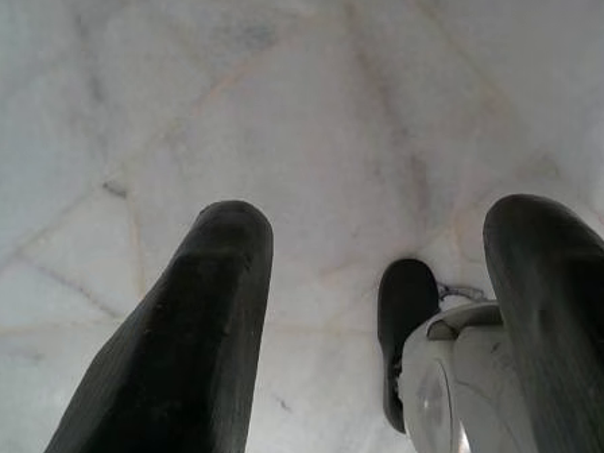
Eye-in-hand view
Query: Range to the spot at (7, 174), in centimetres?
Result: 66.6 cm.
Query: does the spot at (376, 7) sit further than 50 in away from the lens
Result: No.
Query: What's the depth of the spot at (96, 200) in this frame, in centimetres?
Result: 65.2 cm.
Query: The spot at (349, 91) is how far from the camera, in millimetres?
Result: 623 mm.
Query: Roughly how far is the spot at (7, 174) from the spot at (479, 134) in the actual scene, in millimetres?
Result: 551 mm.
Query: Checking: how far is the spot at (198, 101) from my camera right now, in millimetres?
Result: 639 mm.
